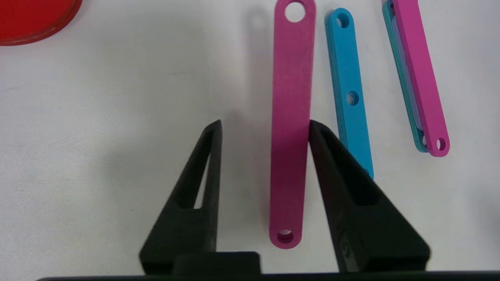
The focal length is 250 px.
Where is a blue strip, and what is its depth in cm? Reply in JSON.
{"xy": [341, 34], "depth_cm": 15.7}
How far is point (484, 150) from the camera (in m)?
0.210
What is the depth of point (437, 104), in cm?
17.7
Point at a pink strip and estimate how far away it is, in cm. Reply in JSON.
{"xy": [294, 33], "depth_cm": 10.9}
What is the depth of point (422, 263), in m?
0.064
